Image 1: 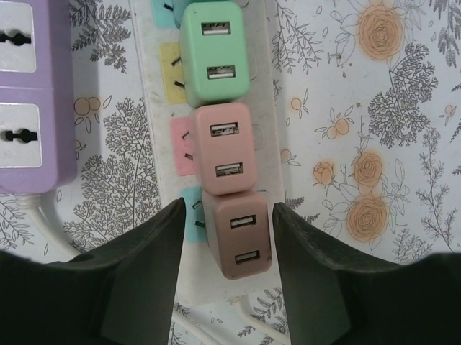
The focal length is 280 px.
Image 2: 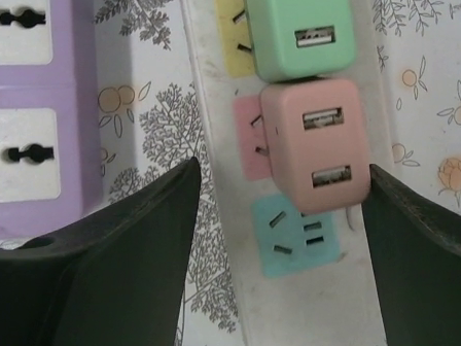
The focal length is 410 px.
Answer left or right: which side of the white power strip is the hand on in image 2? Left
